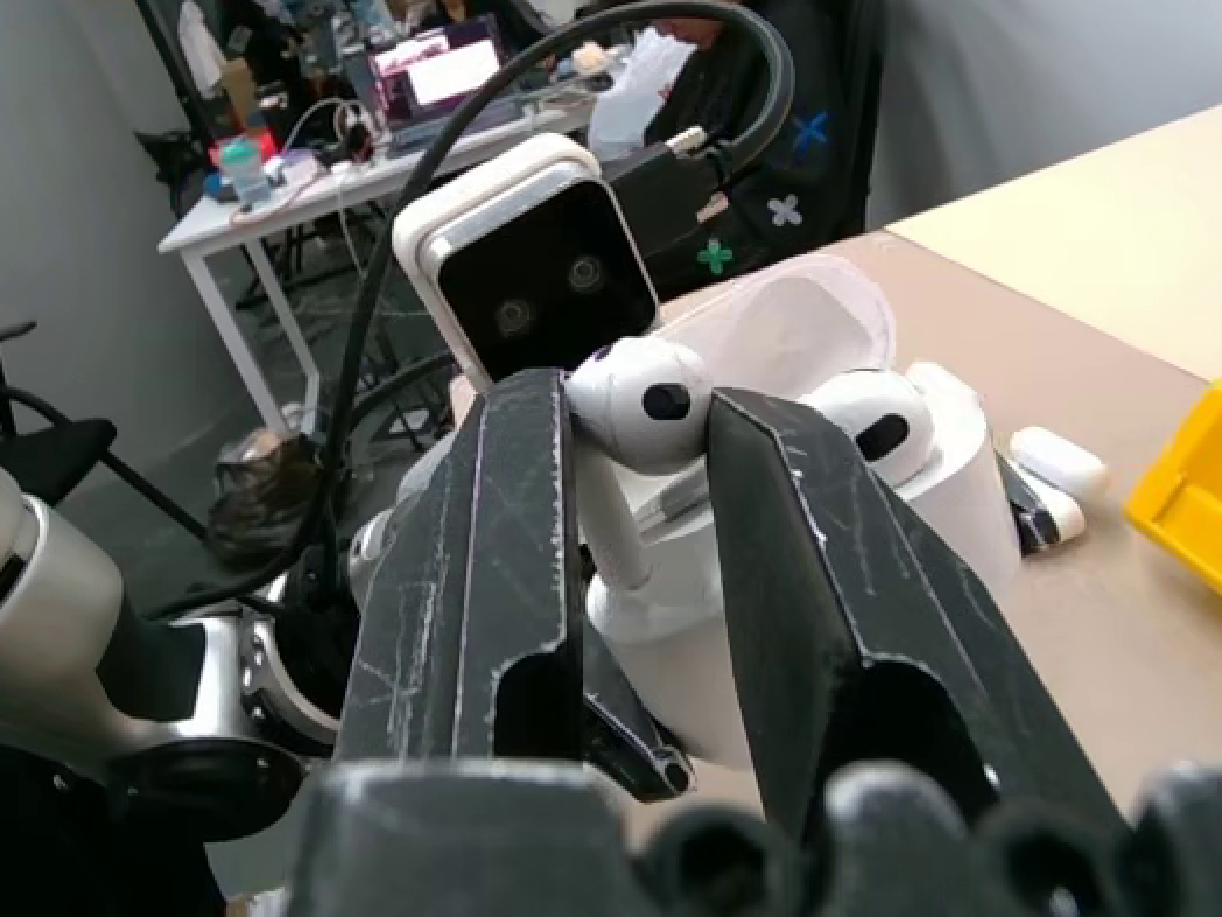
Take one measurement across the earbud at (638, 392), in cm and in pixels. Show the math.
Real size ≈ 1.4 cm
Opposite edges: (628, 466), (646, 339)
Size in pixels = √((646 − 628)² + (466 − 339)²) = 128 px
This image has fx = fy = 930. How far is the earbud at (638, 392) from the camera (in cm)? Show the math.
Depth = focal length × real size ÷ size in pixels = 930 × 1.4 ÷ 128 = 10.2 cm
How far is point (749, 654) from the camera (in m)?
0.08
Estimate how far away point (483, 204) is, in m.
0.19
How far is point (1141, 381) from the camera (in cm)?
47.1
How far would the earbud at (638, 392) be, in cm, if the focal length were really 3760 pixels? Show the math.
Depth = focal length × real size ÷ size in pixels = 3760 × 1.4 ÷ 128 = 41.1 cm
